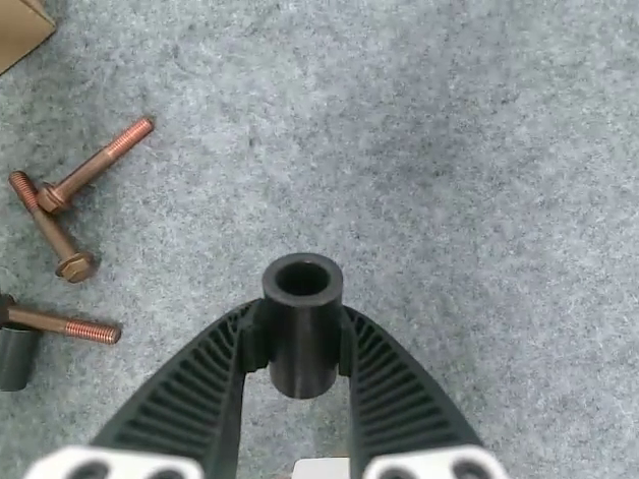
[request] Say the depth of the black sleeve @ (301, 321). Answer in a sentence.
[reply] Looking through the camera, the black sleeve @ (301, 321) is about 109mm away.
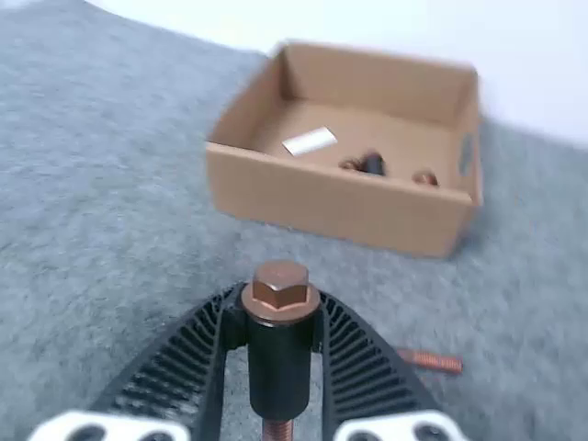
[request] Say the depth of the spot at (96, 28). Answer in a sentence.
[reply] Looking through the camera, the spot at (96, 28) is about 564mm away.
